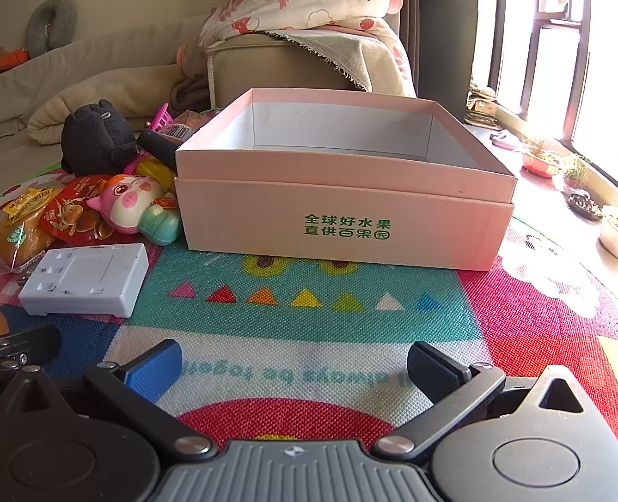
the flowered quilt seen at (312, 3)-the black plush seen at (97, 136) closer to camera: the black plush
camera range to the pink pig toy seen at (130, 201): 192 millimeters
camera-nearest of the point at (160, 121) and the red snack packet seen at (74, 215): the red snack packet seen at (74, 215)
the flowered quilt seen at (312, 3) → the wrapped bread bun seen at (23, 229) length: 474 millimeters
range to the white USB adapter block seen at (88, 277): 164 millimeters
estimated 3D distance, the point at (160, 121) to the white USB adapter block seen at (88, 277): 183 millimeters
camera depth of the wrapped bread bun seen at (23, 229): 182 millimeters
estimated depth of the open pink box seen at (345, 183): 179 millimeters
